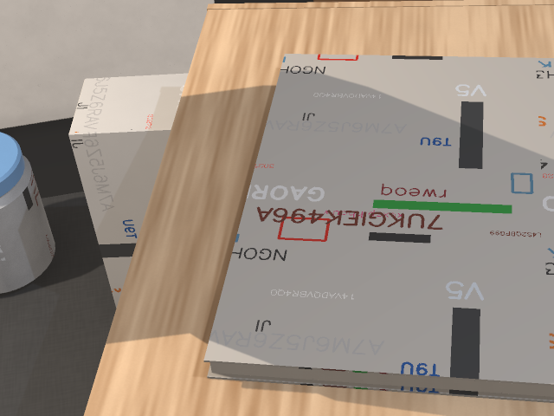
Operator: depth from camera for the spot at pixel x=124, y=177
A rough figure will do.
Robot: 67cm
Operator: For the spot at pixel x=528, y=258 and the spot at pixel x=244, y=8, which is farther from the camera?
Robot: the spot at pixel x=244, y=8
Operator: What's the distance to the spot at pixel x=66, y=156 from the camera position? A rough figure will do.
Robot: 199cm
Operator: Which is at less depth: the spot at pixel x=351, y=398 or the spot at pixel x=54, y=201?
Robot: the spot at pixel x=351, y=398
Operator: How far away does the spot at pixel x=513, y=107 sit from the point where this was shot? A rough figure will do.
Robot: 49cm
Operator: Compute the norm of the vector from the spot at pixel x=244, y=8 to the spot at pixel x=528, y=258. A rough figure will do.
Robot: 25cm
